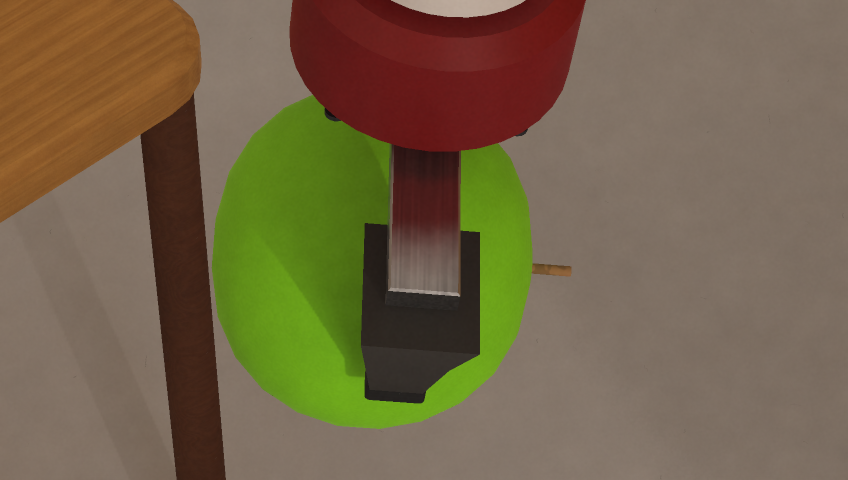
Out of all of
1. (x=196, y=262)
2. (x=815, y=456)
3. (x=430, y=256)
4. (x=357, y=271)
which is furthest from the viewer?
(x=815, y=456)

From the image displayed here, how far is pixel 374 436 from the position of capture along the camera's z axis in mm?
1655

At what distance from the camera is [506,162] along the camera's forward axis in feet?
1.984

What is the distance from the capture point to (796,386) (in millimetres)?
1686

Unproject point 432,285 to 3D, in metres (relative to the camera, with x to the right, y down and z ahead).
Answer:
(0.002, 0.009, 0.522)

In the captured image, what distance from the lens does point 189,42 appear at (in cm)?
123.2

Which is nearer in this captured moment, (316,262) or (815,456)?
(316,262)

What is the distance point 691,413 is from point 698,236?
0.161 meters

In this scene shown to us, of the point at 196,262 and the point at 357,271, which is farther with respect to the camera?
the point at 196,262

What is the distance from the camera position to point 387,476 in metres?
1.632

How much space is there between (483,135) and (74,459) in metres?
1.141

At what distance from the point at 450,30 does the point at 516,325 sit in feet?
0.356

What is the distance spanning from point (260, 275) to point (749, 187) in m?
1.259

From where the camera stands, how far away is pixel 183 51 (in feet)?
4.024

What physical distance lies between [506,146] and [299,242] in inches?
49.92

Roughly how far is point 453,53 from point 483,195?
7.7 centimetres

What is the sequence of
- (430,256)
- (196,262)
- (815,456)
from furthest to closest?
(815,456) → (196,262) → (430,256)

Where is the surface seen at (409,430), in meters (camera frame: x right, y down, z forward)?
(-0.009, 0.123, 1.659)

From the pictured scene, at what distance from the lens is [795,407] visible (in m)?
1.673

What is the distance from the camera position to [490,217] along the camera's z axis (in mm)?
588

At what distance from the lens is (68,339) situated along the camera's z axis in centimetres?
171.2

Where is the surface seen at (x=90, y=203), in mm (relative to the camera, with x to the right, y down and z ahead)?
(-234, -26, 1801)

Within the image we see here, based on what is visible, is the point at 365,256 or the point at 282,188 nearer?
the point at 365,256
